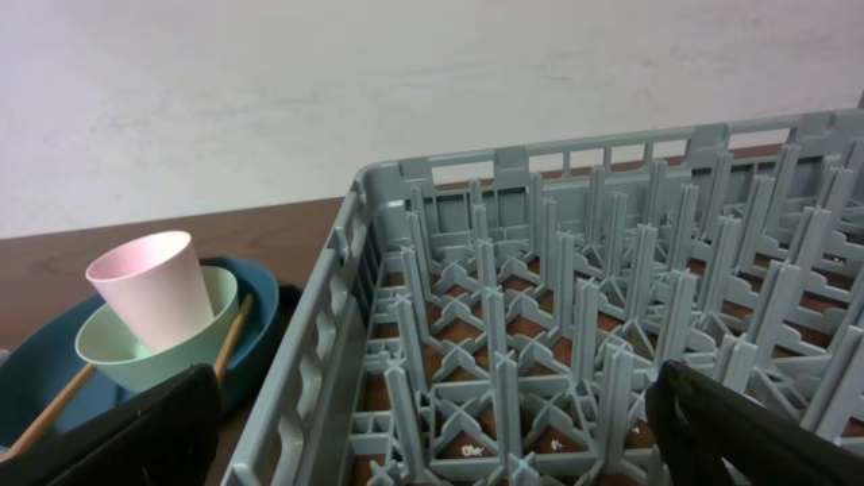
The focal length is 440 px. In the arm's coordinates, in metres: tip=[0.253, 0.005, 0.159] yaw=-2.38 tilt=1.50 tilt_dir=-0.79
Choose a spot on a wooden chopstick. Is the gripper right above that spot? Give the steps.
Wooden chopstick: at (73, 386)
Spot straight below the gripper: below the picture
Error right in the picture ≈ -0.268 m
Error up in the picture ≈ 0.145 m
Picture right, in the arm's axes = (cos(yaw), sin(yaw)) = (cos(-2.38), sin(-2.38)) = (-0.724, -0.690)
Picture up, in the arm's axes = (-sin(yaw), cos(yaw)) = (0.690, -0.724)
Move = error right × picture right + error up × picture up = -0.268 × (-0.724, -0.690) + 0.145 × (0.690, -0.724) = (0.294, 0.080) m
Target = tip + move = (0.253, 0.005) + (0.294, 0.080) = (0.547, 0.085) m
Distance to move = √(0.294² + 0.080²) = 0.305 m
Lined up (within 0.02 m)? 0.305 ≥ 0.02, so no
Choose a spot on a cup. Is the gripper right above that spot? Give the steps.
Cup: at (145, 277)
Spot straight below the gripper: below the picture
Error right in the picture ≈ -0.218 m
Error up in the picture ≈ 0.193 m
Picture right, in the arm's axes = (cos(yaw), sin(yaw)) = (cos(-2.38), sin(-2.38)) = (-0.724, -0.690)
Picture up, in the arm's axes = (-sin(yaw), cos(yaw)) = (0.690, -0.724)
Move = error right × picture right + error up × picture up = -0.218 × (-0.724, -0.690) + 0.193 × (0.690, -0.724) = (0.291, 0.011) m
Target = tip + move = (0.253, 0.005) + (0.291, 0.011) = (0.544, 0.016) m
Distance to move = √(0.291² + 0.011²) = 0.291 m
Lined up (within 0.02 m)? 0.291 ≥ 0.02, so no
